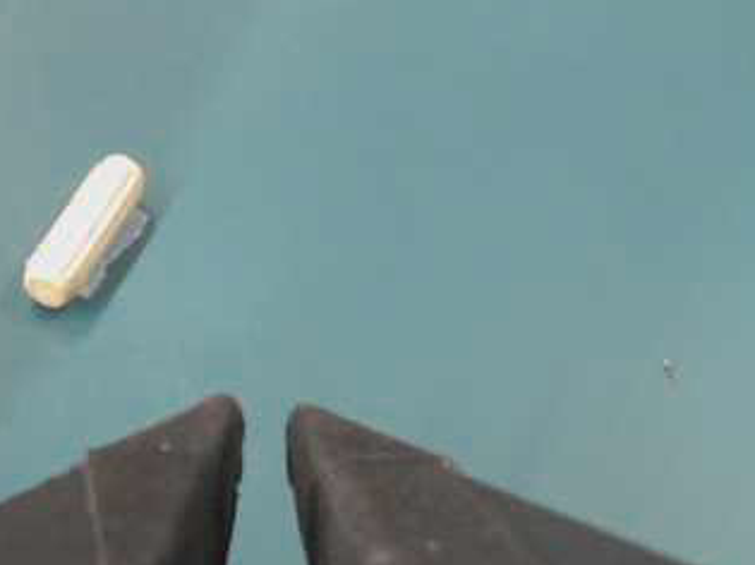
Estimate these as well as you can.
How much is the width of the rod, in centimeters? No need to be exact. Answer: 1 cm.
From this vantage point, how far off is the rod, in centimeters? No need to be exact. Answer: 21 cm.
